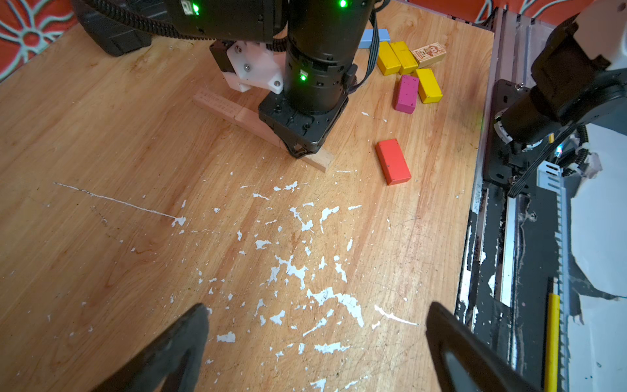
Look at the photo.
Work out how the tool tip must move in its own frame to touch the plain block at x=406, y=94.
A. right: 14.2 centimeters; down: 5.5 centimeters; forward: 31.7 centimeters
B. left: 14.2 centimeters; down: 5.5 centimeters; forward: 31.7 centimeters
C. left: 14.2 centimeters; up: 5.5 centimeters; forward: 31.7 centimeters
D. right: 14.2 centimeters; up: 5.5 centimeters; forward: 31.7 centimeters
D
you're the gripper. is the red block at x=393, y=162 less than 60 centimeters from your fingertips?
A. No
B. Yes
B
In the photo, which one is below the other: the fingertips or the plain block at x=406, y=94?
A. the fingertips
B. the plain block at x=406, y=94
A
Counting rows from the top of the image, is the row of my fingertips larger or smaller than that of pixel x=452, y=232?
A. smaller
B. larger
B
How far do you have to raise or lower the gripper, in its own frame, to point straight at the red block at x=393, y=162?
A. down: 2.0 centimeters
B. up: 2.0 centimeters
A
